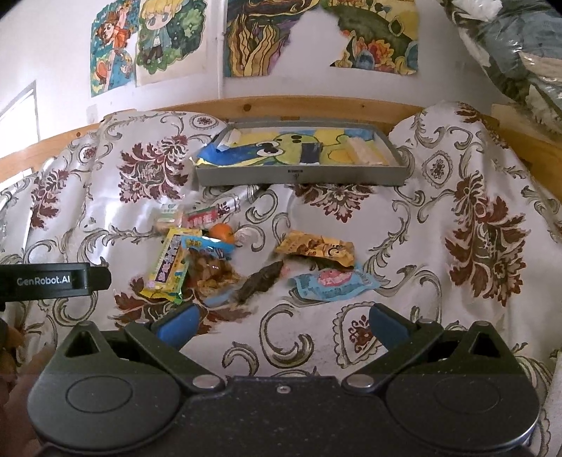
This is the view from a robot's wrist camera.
Prompt: Distance from pixel <161, 392> to pixel <294, 108>? Give it in centimeters. Answer in JSON.
Response: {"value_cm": 65.5}

Prompt: Pixel <347, 439> nearer to the lens than pixel <294, 108>? Answer in JSON.
Response: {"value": true}

Prompt: Estimate depth: pixel <395, 239>. Give it in centimeters. Answer in JSON.
Response: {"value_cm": 34.7}

Prompt: Give me the depth of pixel <161, 392>. Give it in centimeters. Answer in JSON.
Response: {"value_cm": 4.8}

Prompt: Which would the camera see as farther away: pixel <335, 250> or pixel <361, 124>? Answer in JSON.
Response: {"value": "pixel <361, 124>"}

